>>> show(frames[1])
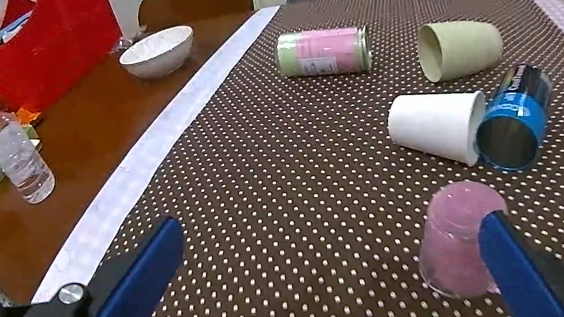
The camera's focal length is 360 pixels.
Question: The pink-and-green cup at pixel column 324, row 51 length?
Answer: 13.1 cm

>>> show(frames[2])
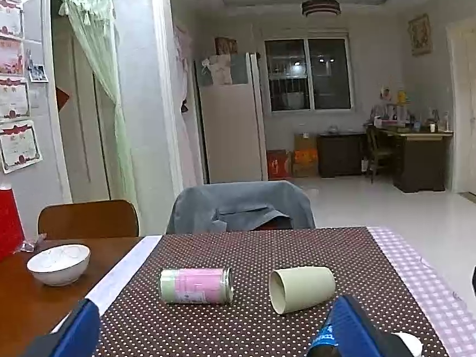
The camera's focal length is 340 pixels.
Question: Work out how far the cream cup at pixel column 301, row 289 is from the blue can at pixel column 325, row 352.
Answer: 16.1 cm

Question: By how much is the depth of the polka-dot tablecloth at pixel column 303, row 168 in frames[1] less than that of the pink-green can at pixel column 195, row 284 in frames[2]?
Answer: 23.2 cm

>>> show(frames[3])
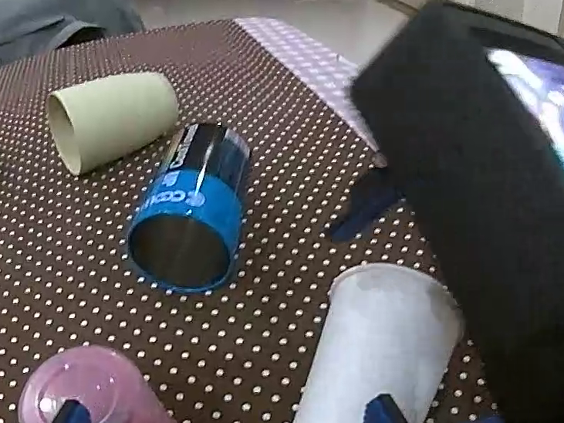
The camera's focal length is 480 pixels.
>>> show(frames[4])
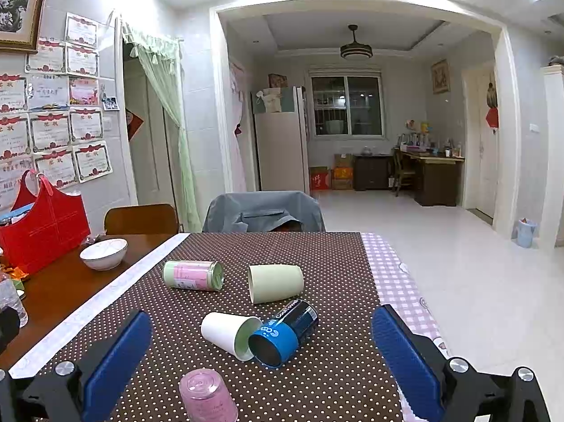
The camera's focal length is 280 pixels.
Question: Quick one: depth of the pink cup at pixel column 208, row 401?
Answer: 26.7 cm

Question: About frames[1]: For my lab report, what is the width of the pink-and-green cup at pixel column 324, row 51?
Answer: 6.7 cm

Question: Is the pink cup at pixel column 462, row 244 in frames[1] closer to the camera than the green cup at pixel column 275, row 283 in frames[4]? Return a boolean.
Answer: true

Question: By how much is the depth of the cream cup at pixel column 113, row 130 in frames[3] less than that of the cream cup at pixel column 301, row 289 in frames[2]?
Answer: 17.2 cm

